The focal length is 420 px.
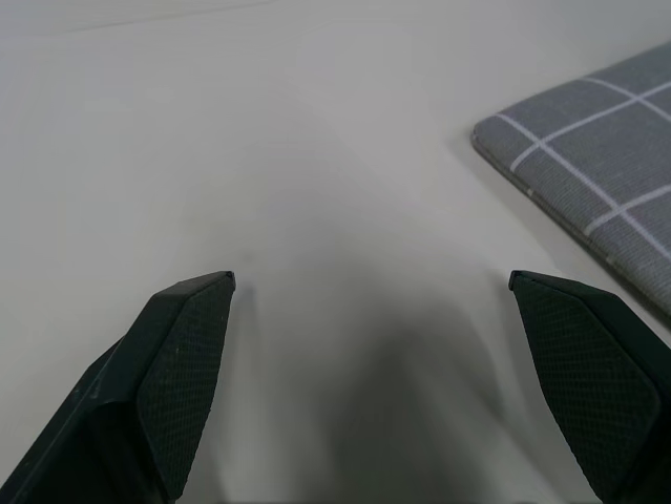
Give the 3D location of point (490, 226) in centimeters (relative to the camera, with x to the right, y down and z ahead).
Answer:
(5.0, -0.8, 13.5)

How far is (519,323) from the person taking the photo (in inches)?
4.44

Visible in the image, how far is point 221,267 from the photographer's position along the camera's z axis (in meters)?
0.12

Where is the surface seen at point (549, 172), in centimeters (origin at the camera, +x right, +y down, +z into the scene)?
(7.0, -2.6, 13.5)

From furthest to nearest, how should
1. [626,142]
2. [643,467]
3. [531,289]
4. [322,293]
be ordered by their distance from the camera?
[626,142] → [322,293] → [531,289] → [643,467]

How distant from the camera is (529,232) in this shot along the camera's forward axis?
0.13 meters

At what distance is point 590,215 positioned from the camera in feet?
0.41

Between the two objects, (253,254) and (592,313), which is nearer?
(592,313)

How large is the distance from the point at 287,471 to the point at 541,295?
6.8 cm

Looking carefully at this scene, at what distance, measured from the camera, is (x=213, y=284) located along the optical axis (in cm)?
8.7

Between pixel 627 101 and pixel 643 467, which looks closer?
pixel 643 467

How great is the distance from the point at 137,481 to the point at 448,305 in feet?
0.28

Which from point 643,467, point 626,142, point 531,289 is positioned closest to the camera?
point 643,467

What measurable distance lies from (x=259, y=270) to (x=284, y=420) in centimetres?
4.3

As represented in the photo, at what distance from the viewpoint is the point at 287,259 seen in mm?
123

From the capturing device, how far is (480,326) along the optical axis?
0.367 ft

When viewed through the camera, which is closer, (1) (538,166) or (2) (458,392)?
(2) (458,392)

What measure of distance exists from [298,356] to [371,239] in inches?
1.69

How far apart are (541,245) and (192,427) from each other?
0.11 m

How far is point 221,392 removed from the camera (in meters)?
0.10

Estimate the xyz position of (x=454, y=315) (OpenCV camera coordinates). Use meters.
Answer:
(0.032, 0.017, 0.113)

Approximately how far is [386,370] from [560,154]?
9.3 centimetres

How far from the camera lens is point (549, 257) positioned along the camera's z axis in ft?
0.42
